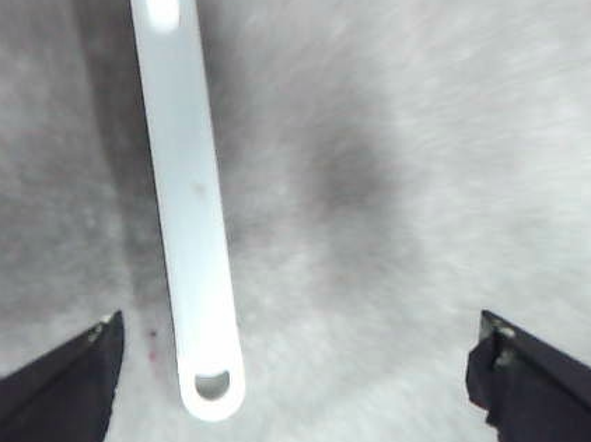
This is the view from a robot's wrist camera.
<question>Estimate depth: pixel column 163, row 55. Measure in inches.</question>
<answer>I'd estimate 7.5 inches.</answer>
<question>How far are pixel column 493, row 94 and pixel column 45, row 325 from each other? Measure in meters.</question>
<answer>Looks like 0.177 meters.</answer>
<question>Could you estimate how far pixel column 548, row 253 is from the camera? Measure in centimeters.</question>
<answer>About 24.1 centimeters from the camera.</answer>
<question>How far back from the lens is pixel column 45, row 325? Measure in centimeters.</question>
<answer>About 18.9 centimeters.</answer>
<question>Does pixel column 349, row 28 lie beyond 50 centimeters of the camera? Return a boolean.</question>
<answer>False</answer>
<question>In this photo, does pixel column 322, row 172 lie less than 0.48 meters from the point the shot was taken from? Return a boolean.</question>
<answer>True</answer>
